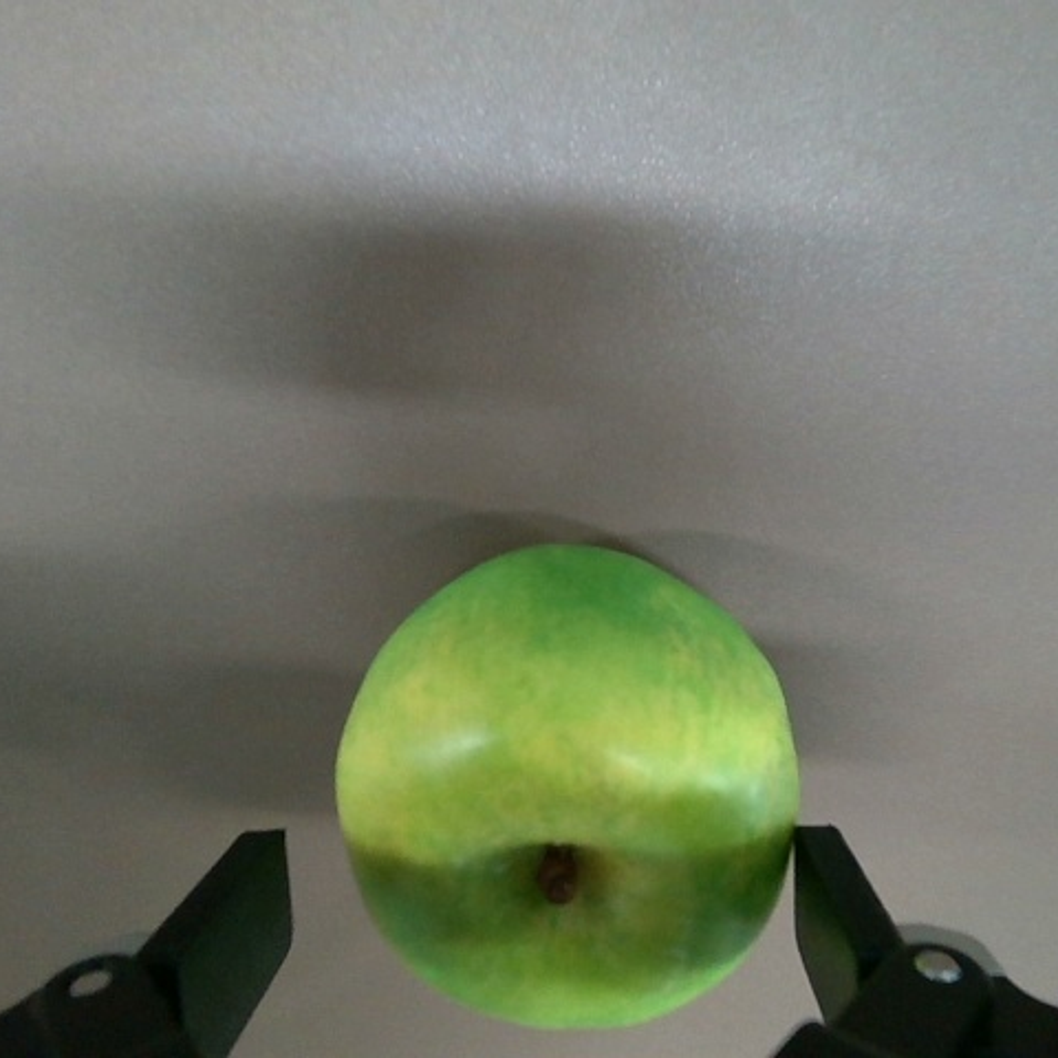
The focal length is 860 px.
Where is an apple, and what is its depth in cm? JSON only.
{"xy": [569, 792], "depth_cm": 12.6}
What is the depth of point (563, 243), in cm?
16.2
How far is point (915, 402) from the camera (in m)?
0.174
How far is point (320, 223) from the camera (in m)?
0.159
